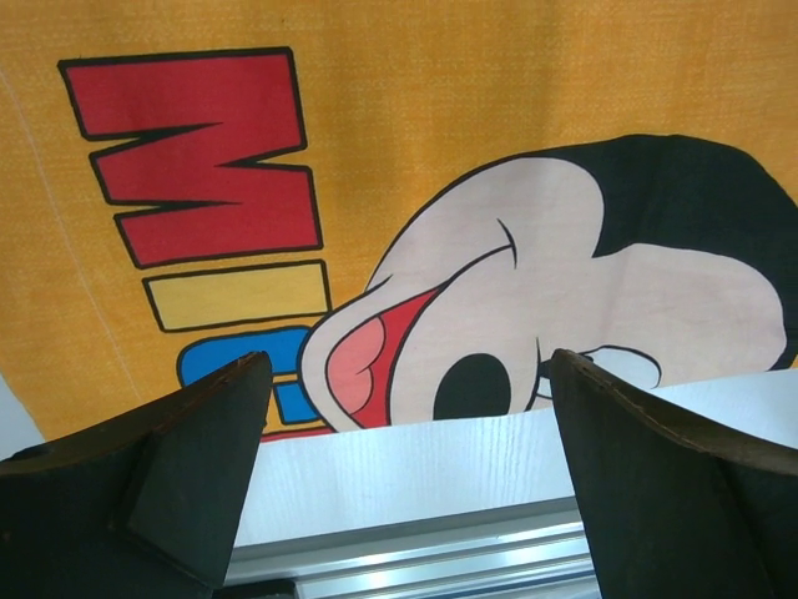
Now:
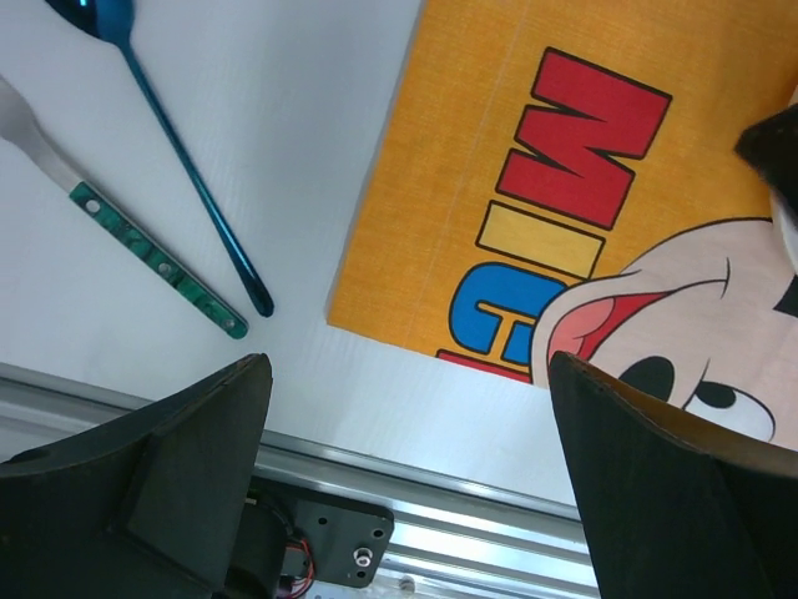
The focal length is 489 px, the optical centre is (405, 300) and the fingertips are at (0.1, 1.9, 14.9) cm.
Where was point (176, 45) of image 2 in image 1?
out of view
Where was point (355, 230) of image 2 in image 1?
[8, 379]
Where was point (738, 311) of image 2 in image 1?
[546, 274]
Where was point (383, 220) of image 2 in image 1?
[26, 359]
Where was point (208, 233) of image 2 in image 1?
out of view
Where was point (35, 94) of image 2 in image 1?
out of view
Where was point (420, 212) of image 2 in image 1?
[63, 333]
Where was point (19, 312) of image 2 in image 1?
out of view
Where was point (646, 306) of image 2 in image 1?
[424, 309]
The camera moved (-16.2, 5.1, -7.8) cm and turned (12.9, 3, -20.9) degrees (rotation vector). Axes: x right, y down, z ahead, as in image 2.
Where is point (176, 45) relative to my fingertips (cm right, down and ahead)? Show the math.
In image 1: out of view, so can't triangulate
Depth ≈ 23.6 cm
Right of the camera ≈ -11.2 cm
Down from the camera ≈ -12.5 cm
From the fingertips = (right, down, depth) - fingertips = (-11.2, -12.5, 23.6) - (0.1, 1.9, 14.9) = (-11.3, -14.4, 8.7) cm
If I closed now, would that point be between the fingertips? no
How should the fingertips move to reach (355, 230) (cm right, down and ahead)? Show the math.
In image 1: (8, 379)
Lens distortion: small
With the camera's turn undone = (8, 379) rotated by (-12.9, -3, 20.9) degrees = (-72, 334)
Shift in x = -72 - 355 = -427 px
Pixels from centre = -72 - 405 = -477 px
Depth = (focal length * move right - pixels from centre * move ahead) / shift = (489 * (-16.2) - (-477) * (-7.8)) / (-427) = (-7921.8 - 3720.6) / (-427) = -11642.4 / (-427) = 27.3 cm
Right of the camera = (x - centre x) * depth / focal length = (355 - 405) * 27.3 / 489 = -2.8 cm
Down from the camera = (y - centre y) * depth / focal length = (230 - 300) * 27.3 / 489 = -3.9 cm
From the fingertips = (right, down, depth) - fingertips = (-2.8, -3.9, 27.3) - (0.1, 1.9, 14.9) = (-2.9, -5.8, 12.4) cm
If I closed now, would that point be between the fingertips? no
